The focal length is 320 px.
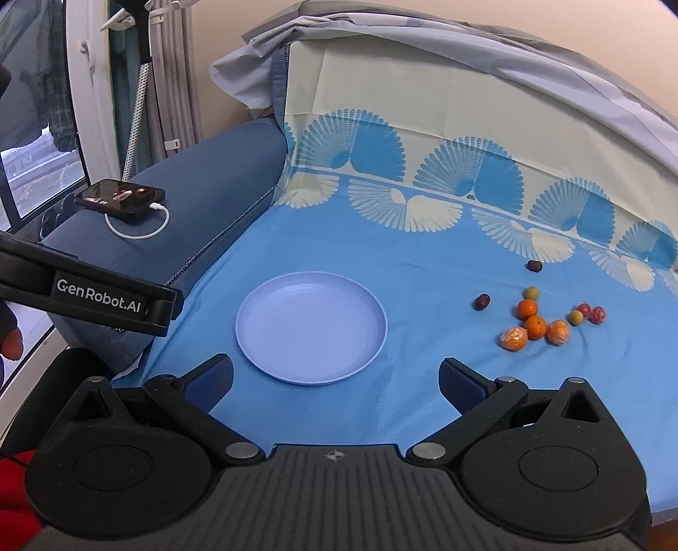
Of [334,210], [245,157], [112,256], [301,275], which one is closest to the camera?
[112,256]

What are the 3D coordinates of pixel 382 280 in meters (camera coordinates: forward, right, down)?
(0.520, 0.075, -0.006)

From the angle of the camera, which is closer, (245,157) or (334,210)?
(245,157)

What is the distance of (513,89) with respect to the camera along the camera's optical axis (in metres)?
0.540

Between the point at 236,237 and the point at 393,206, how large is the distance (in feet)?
1.152

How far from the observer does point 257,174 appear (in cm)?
63.1

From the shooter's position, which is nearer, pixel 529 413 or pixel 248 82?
pixel 529 413

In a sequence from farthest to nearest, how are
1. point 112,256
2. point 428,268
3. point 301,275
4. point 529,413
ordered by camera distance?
1. point 428,268
2. point 301,275
3. point 112,256
4. point 529,413

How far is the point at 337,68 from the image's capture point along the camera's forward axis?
0.633m

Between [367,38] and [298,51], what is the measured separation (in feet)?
0.574

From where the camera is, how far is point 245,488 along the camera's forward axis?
4.5cm

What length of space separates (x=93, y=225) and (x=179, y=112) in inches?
30.28

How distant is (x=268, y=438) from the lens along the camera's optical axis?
30.7cm

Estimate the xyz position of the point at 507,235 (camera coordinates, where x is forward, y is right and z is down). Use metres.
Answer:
(0.633, 0.382, -0.110)

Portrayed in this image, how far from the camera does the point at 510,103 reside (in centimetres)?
56.1

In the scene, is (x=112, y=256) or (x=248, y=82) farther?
(x=248, y=82)

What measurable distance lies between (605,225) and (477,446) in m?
0.889

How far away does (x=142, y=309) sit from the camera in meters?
0.119

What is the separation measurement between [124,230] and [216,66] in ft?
1.864

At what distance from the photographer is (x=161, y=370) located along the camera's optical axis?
356mm

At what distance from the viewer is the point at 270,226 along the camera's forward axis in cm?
63.1

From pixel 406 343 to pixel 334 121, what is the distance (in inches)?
21.57

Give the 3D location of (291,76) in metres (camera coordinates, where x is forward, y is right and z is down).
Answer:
(0.672, -0.116, -0.523)
